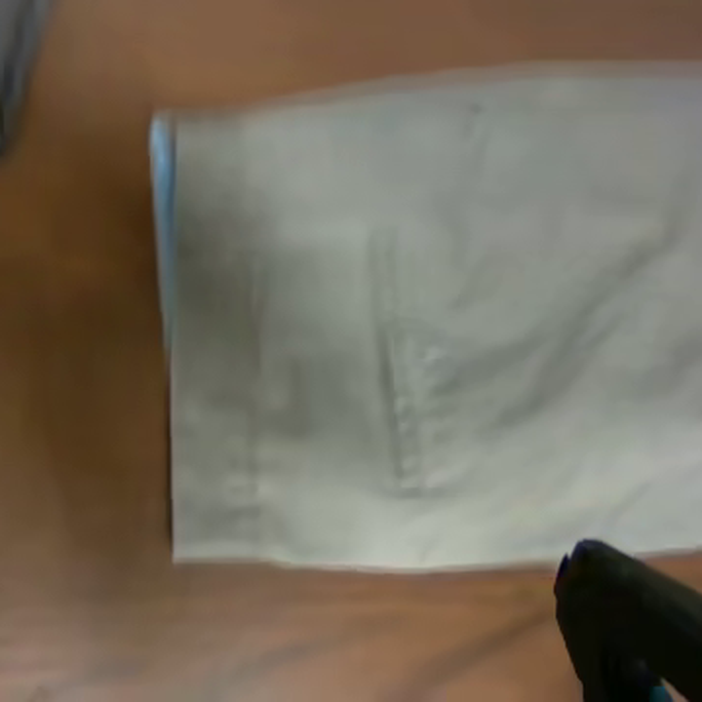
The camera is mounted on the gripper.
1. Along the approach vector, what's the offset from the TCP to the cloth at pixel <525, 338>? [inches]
~10.0 in.
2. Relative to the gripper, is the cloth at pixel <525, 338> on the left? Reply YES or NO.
NO.
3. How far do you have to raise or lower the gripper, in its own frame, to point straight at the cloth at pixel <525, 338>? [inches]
Down: 3.1 in.
